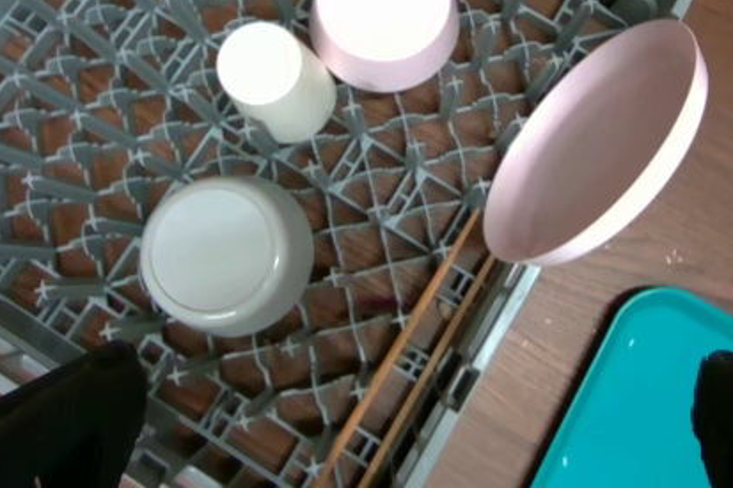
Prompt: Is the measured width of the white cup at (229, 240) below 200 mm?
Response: Yes.

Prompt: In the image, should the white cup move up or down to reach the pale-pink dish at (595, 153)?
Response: Up.

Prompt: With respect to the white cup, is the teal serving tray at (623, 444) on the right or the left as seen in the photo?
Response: Right.

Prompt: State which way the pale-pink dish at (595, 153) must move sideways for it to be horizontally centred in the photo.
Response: Left.

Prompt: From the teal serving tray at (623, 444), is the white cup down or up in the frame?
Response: Up.

